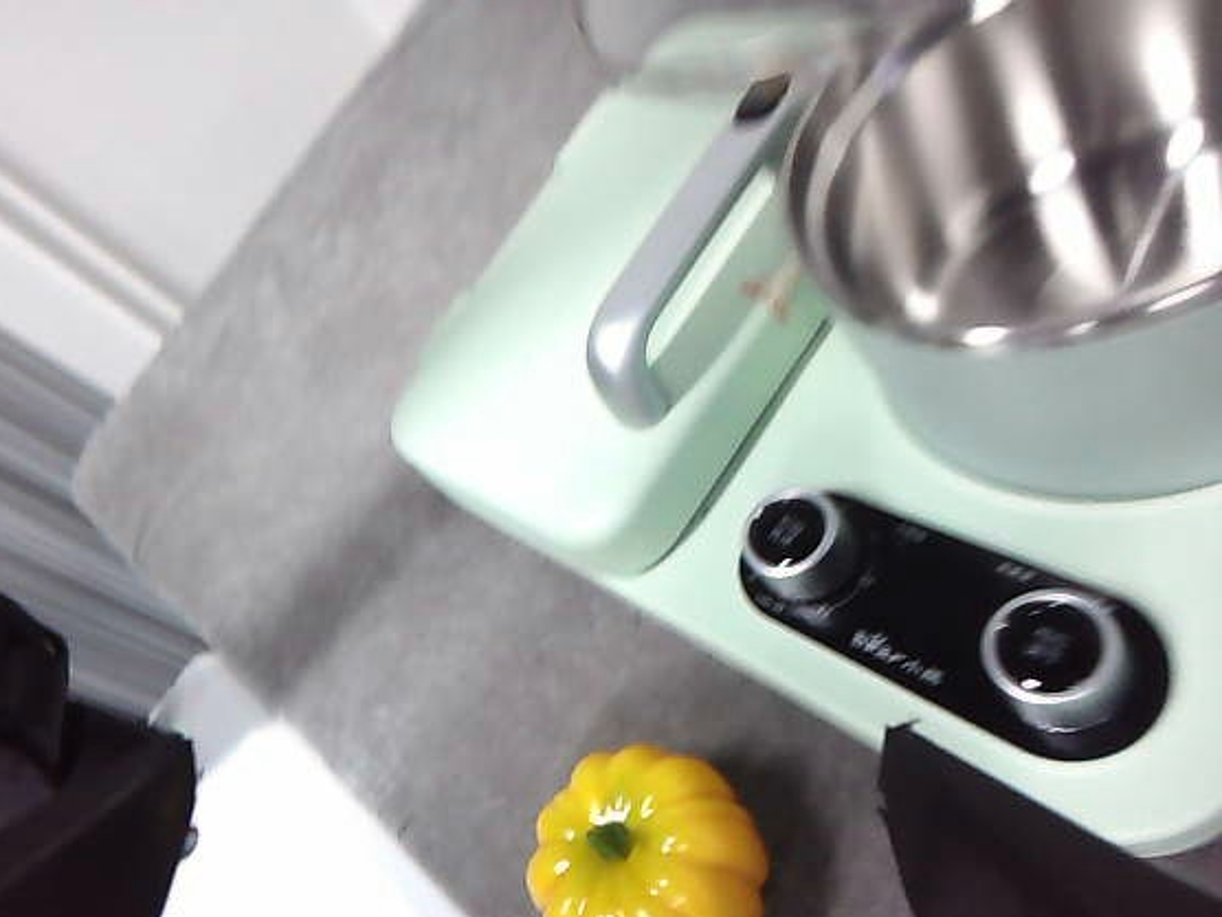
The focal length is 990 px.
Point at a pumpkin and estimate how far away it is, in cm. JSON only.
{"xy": [651, 871], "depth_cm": 31.8}
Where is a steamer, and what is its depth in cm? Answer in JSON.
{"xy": [1069, 407], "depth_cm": 25.0}
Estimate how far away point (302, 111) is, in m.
1.50
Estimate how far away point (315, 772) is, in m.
0.50
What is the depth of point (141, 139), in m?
1.38
